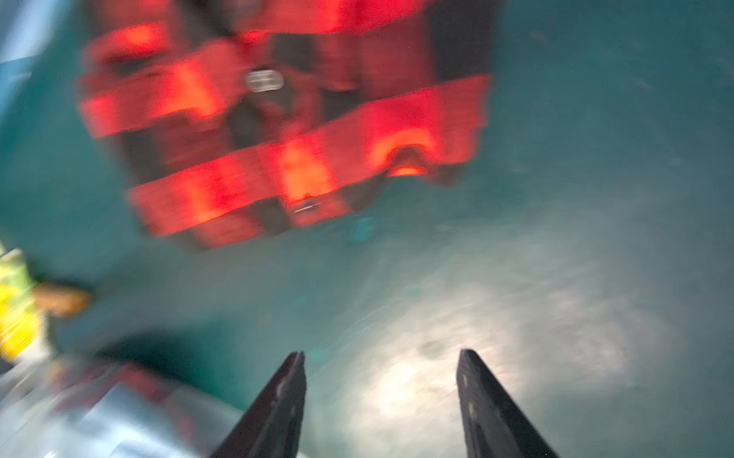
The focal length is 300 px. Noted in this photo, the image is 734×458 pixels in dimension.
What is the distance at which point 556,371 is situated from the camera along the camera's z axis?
191mm

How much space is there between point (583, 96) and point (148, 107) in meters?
0.28

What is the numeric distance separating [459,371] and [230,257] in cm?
22.6

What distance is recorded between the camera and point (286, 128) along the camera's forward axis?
193 millimetres

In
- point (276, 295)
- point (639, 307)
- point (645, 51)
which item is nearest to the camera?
point (645, 51)

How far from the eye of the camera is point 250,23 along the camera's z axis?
0.18 m

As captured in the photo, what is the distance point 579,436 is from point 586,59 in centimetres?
21.4

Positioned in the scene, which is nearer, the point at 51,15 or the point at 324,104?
the point at 324,104

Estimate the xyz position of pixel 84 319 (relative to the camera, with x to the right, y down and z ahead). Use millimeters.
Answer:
(-341, 101, 370)

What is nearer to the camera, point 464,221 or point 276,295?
point 464,221

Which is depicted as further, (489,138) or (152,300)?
(152,300)

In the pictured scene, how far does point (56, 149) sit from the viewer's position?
1.054 feet

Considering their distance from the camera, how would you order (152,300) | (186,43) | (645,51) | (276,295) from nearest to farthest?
1. (645,51)
2. (186,43)
3. (276,295)
4. (152,300)

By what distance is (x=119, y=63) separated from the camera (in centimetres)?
21.7

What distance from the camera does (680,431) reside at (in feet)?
0.57

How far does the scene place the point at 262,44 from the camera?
0.595 ft

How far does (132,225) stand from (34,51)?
0.651 feet

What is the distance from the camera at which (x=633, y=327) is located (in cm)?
16.9

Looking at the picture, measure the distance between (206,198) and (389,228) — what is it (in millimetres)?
133

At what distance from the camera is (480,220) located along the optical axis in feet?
0.61

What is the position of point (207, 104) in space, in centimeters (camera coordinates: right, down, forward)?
(-11.2, -8.2, 20.6)

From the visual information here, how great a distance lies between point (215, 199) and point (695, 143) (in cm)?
28.2

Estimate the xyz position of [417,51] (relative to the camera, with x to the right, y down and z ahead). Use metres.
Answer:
(0.026, -0.086, 0.148)
